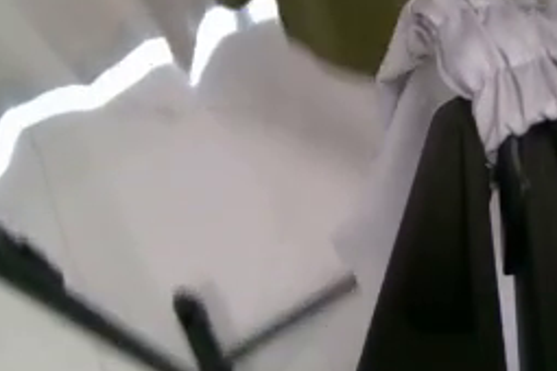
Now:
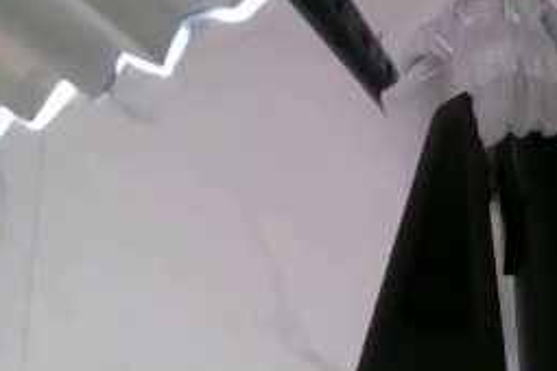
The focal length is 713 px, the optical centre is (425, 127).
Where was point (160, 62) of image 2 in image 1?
out of view
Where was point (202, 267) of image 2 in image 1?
out of view
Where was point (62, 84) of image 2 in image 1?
out of view
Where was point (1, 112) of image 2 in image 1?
out of view
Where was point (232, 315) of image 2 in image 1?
out of view
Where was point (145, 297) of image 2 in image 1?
out of view
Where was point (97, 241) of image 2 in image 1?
out of view
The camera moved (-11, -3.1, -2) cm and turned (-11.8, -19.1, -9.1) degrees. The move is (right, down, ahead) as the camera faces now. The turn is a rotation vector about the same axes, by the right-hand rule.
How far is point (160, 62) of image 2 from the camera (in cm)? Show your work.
In image 1: out of view, so can't triangulate
Depth by eye: about 146.9 cm
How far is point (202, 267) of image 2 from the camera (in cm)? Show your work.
In image 1: out of view, so can't triangulate
Depth by eye: about 128.3 cm
